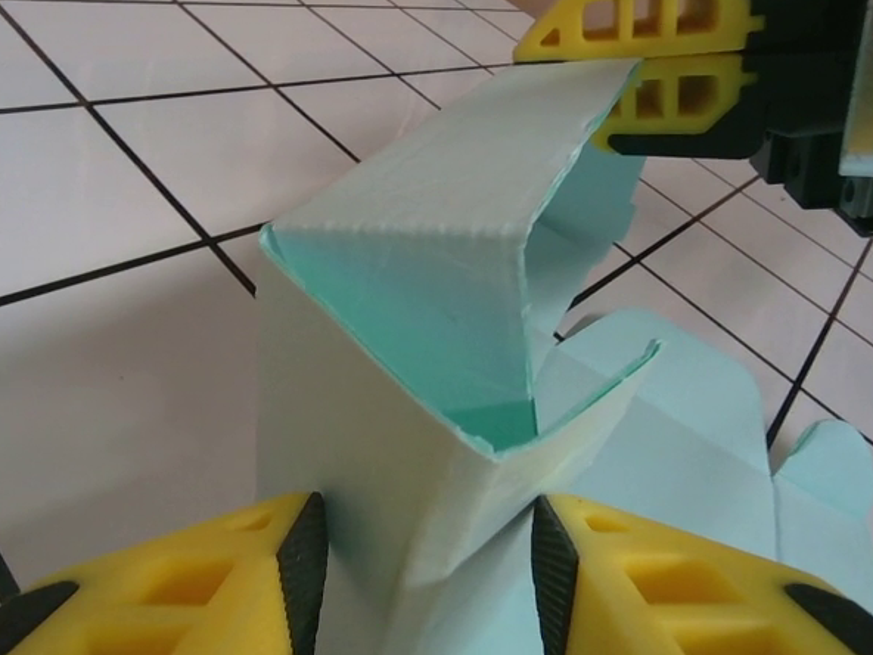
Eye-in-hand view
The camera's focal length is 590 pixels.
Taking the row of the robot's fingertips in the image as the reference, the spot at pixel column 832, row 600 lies below it.
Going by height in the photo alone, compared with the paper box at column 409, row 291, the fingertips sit lower.
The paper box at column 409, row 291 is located 4 cm from the end effector's fingertips.
